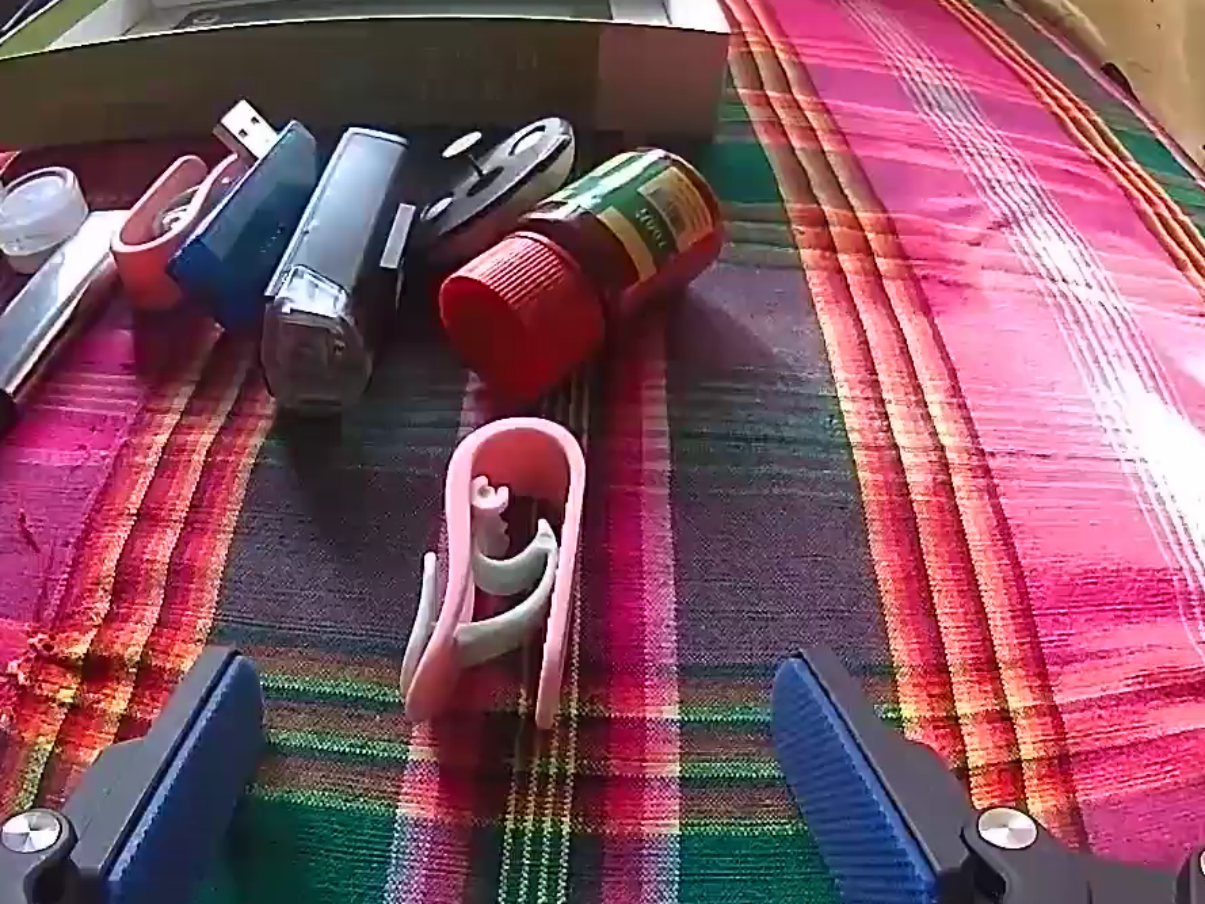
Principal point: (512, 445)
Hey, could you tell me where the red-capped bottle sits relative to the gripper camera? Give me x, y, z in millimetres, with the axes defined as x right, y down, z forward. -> (25, -42, 154)
